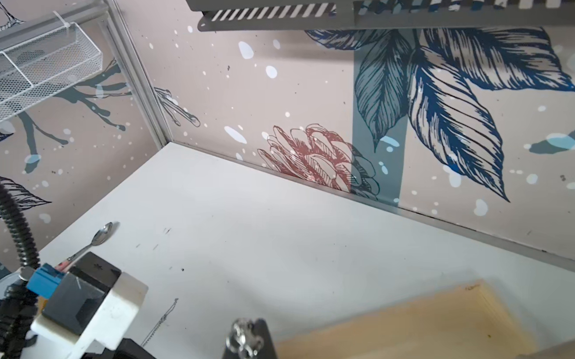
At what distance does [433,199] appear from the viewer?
531 mm

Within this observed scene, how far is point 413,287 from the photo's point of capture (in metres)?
0.443

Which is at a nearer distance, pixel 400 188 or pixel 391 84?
pixel 391 84

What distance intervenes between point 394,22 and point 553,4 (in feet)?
0.307

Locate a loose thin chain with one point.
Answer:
[165, 317]

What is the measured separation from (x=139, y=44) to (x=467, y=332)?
782mm

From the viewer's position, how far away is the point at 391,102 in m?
0.470

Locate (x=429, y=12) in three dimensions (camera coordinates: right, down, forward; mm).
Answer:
(107, -121, 240)

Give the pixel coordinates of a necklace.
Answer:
(242, 341)

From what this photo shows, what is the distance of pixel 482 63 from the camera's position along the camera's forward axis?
1.271 feet

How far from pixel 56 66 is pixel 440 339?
743 mm

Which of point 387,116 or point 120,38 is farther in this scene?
point 120,38

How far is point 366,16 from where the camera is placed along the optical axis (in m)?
0.258

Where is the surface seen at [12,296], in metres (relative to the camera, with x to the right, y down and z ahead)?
(-0.155, 0.062, 0.150)

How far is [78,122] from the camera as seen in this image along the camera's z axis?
631 millimetres

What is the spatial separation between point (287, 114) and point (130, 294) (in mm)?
462

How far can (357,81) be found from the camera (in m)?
0.473

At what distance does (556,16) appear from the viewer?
0.213 m

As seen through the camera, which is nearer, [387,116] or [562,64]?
[562,64]
